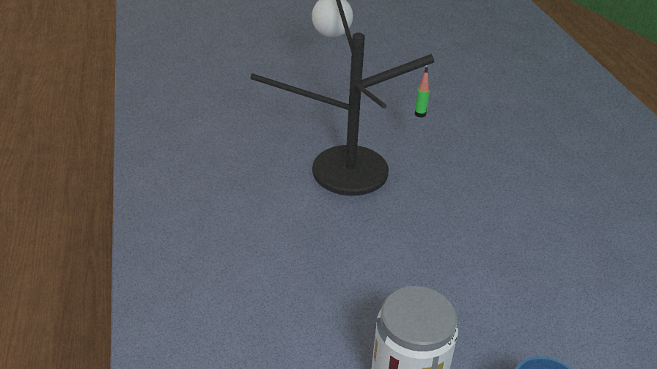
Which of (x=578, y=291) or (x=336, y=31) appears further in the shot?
(x=336, y=31)

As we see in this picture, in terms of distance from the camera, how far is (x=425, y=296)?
2.425 ft

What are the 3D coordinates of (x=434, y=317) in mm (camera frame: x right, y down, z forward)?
(111, 139, 717)

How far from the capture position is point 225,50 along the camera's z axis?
1.420 metres

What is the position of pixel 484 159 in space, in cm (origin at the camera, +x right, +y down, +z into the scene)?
(26.1, -4.1, 115.0)

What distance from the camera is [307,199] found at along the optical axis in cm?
105.7

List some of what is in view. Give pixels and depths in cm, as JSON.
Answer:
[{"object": "marker", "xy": [422, 96], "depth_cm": 103.5}, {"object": "jar", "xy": [415, 330], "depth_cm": 70.3}, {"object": "ball", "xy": [331, 17], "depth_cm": 108.4}]

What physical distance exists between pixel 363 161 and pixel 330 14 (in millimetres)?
240

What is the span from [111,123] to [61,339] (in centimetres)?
98.4

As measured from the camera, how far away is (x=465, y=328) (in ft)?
2.853

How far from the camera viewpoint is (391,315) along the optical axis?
0.717m

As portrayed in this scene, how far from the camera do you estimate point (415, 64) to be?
3.286ft

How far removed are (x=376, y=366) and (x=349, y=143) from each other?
1.343 ft

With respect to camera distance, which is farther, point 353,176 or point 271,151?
point 271,151

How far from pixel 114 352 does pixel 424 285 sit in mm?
404

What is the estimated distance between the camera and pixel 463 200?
3.500 feet

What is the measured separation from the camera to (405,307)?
2.385 ft

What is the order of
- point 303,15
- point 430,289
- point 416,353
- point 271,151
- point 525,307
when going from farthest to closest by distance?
1. point 303,15
2. point 271,151
3. point 525,307
4. point 430,289
5. point 416,353
